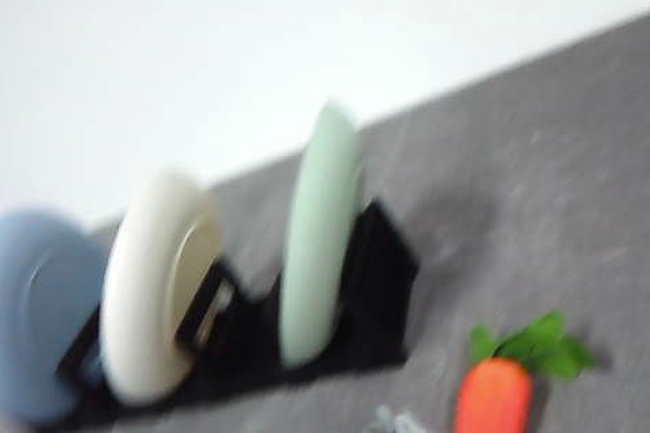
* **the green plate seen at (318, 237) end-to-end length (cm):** 17.5
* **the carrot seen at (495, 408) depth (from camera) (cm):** 35.4
